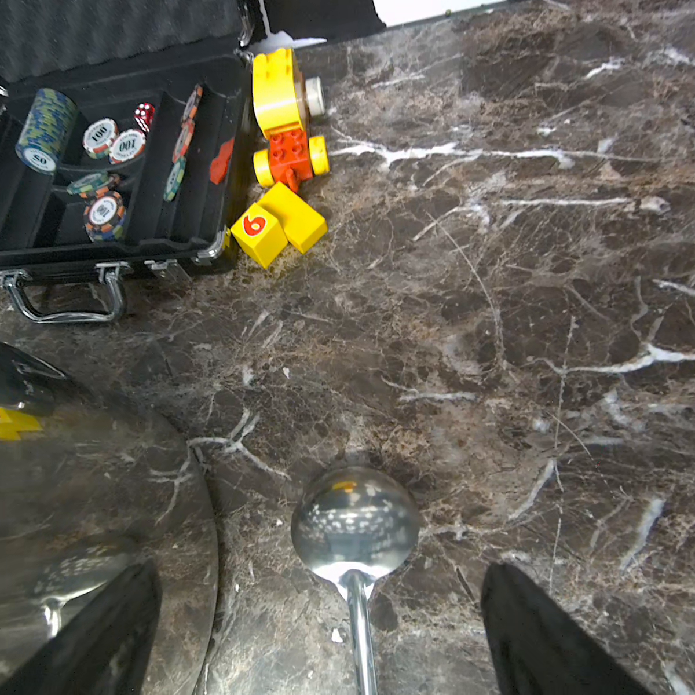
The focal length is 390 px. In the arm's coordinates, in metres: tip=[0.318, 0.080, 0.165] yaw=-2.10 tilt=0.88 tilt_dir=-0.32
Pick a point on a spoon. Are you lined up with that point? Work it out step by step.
Spoon: at (357, 522)
Going straight down, the gripper lands at: (374, 551)
Offset right in the image ~ -0.008 m
Offset up in the image ~ 0.012 m
Image right, in the arm's axes = (cos(yaw), sin(yaw)) = (cos(-2.10), sin(-2.10)) = (-0.505, -0.863)
Image up, in the arm's axes = (-sin(yaw), cos(yaw)) = (0.863, -0.505)
Move = offset right * image right + offset up * image up = -0.008 * (-0.505, -0.863) + 0.012 * (0.863, -0.505) = (0.014, 0.001) m
Target = tip + move = (0.318, 0.080) + (0.014, 0.001) = (0.332, 0.081) m
Length of the move = sqrt(0.014**2 + 0.001**2) = 0.014 m
Lined up (within 0.02 m)? 0.014 < 0.02, so yes
